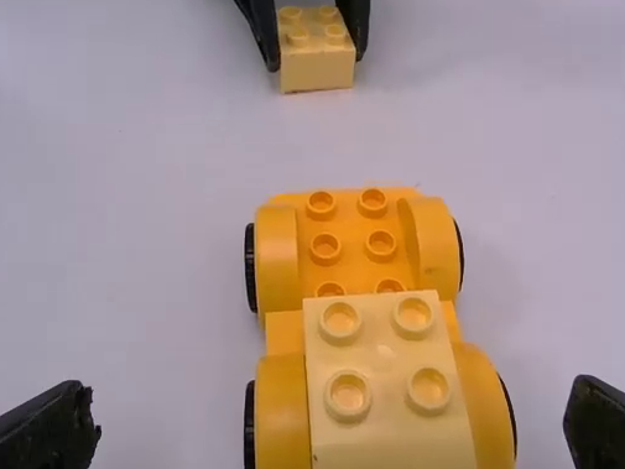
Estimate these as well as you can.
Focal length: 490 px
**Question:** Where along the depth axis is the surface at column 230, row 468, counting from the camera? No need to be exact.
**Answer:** Around 13 centimeters

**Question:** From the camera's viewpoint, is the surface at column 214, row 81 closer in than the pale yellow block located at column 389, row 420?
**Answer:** Nope

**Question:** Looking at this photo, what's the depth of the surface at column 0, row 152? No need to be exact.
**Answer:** Around 19 centimeters

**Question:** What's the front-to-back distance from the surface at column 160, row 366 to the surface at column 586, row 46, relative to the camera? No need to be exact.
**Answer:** Around 10 centimeters

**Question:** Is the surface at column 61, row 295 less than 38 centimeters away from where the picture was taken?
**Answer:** Yep

